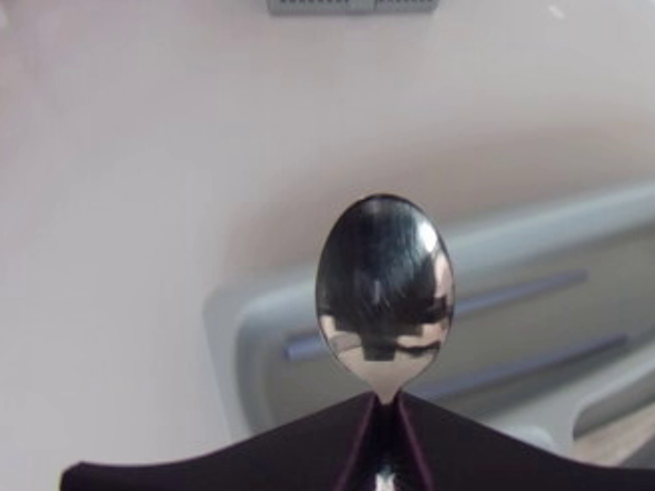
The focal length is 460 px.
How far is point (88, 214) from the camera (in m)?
0.213
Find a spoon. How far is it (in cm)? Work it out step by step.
Pixel: (384, 274)
Endpoints: (329, 235), (441, 347)
Size in the image = √((441 - 329)² + (347 - 235)²) = 158 px
Physical size ≈ 3.7 cm
Distance = focal length · physical size / size in the image = 460 · 3.7 / 158 = 10.8 cm
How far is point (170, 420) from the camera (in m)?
0.184
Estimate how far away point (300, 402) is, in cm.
19.8
